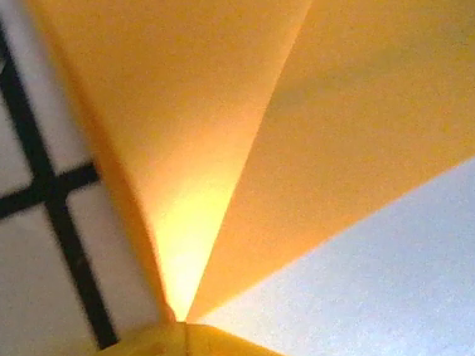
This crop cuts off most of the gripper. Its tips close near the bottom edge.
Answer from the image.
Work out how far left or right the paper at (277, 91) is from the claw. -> 1.7 cm right
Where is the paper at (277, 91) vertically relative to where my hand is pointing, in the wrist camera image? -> 4.4 cm up
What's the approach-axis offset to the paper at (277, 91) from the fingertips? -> 2.0 cm
